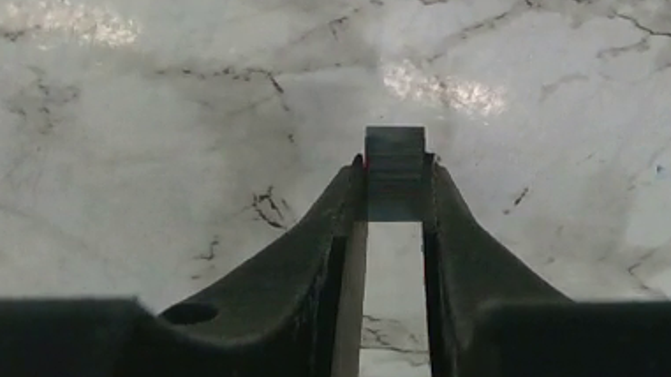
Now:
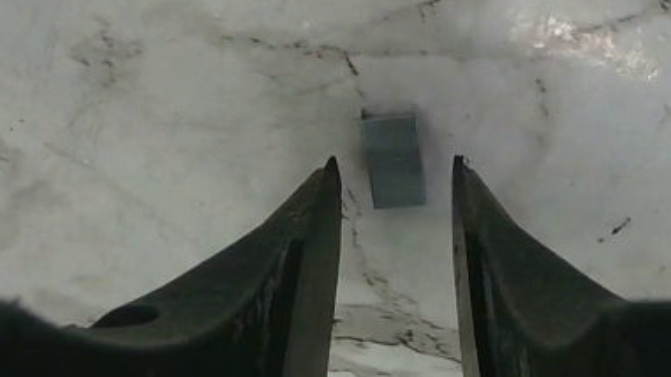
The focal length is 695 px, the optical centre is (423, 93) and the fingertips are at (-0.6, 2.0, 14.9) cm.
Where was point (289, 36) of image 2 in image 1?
[218, 63]
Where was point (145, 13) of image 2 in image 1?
[80, 58]
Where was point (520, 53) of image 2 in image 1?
[419, 55]
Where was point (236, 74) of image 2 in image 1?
[171, 105]
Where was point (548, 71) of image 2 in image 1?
[444, 68]
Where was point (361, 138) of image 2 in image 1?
[291, 149]
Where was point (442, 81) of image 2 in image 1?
[357, 88]
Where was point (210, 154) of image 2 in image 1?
[150, 185]
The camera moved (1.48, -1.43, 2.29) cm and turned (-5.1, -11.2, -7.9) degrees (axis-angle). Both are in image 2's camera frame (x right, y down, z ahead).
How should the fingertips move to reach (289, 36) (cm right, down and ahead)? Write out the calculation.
In image 1: (218, 63)
Lens distortion: small
With the camera's turn undone = (218, 63) rotated by (5.1, 11.2, 7.9) degrees = (368, -15)
Parallax in x = 368 - 289 = 79 px
Pixels from centre = 368 - 423 = -55 px
Depth = (focal length * move right - pixels from centre * move ahead) / parallax = (695 * 1.48 - (-55) * 2.29) / 79 = (1028.6 - (-125.95)) / 79 = 1154.55 / 79 = 14.6 cm
Right of the camera = (x - centre x) * depth / focal length = (289 - 423) * 14.6 / 695 = -2.8 cm
Down from the camera = (y - centre y) * depth / focal length = (36 - 93) * 14.6 / 695 = -1.2 cm
From the fingertips = (right, down, depth) - fingertips = (-2.8, -1.2, 14.6) - (-0.6, 2.0, 14.9) = (-2.2, -3.2, -0.3) cm
Would the fingertips close on that exact spot? no
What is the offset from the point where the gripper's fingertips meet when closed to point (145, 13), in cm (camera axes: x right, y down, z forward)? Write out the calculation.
In image 1: (80, 58)
Lens distortion: small
With the camera's turn undone = (80, 58) rotated by (5.1, 11.2, 7.9) degrees = (244, -35)
Parallax in x = 244 - 145 = 99 px
Pixels from centre = 244 - 423 = -179 px
Depth = (focal length * move right - pixels from centre * move ahead) / parallax = (695 * 1.48 - (-179) * 2.29) / 99 = (1028.6 - (-409.91)) / 99 = 1438.51 / 99 = 14.5 cm
Right of the camera = (x - centre x) * depth / focal length = (145 - 423) * 14.5 / 695 = -5.8 cm
Down from the camera = (y - centre y) * depth / focal length = (13 - 93) * 14.5 / 695 = -1.7 cm
From the fingertips = (right, down, depth) - fingertips = (-5.8, -1.7, 14.5) - (-0.6, 2.0, 14.9) = (-5.2, -3.7, -0.4) cm
Would the fingertips close on that exact spot? no
